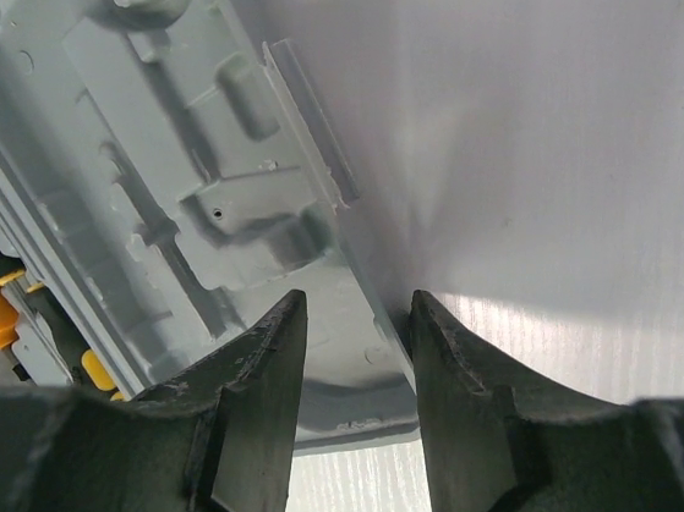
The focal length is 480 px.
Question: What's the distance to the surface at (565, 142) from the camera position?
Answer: About 123 mm.

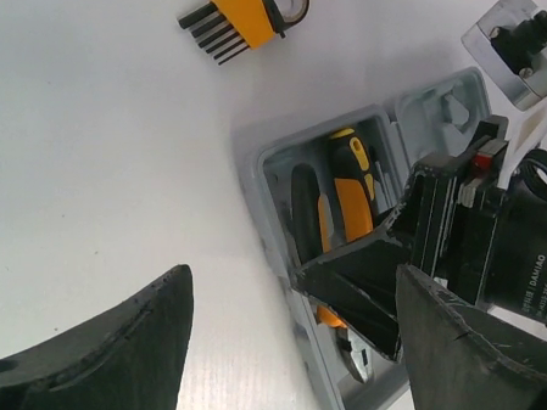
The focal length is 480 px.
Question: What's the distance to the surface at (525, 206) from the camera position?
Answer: About 198 mm.

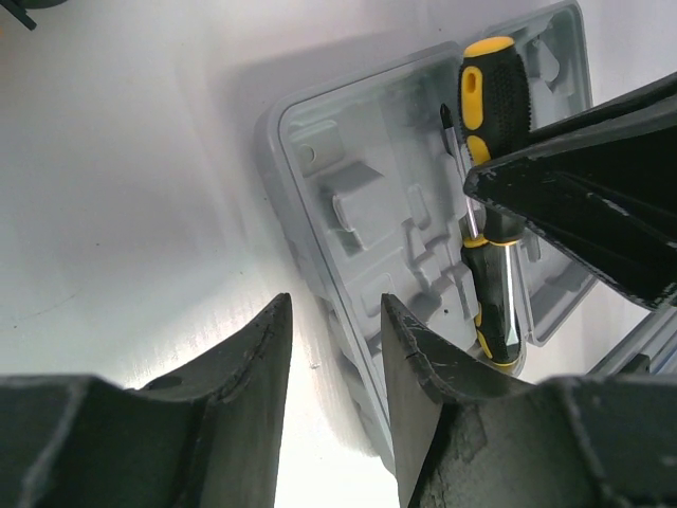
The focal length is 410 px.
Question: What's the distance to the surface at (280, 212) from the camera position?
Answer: About 168 mm.

